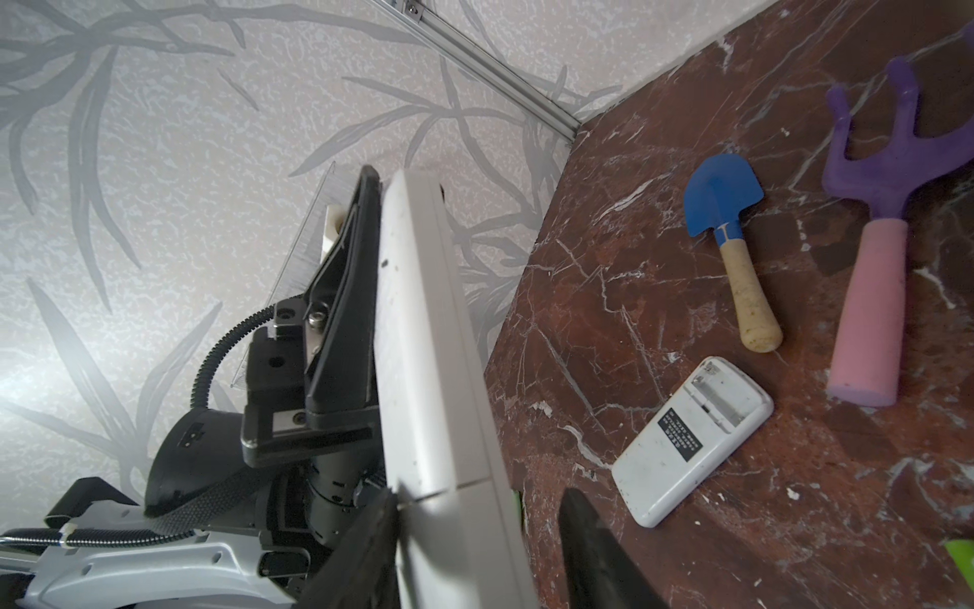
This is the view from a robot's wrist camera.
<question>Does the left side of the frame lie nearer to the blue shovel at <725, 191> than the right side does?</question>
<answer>no</answer>
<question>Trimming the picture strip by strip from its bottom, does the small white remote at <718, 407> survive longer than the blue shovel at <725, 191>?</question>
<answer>no</answer>
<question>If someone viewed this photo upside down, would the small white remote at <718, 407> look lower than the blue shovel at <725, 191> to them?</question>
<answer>no</answer>
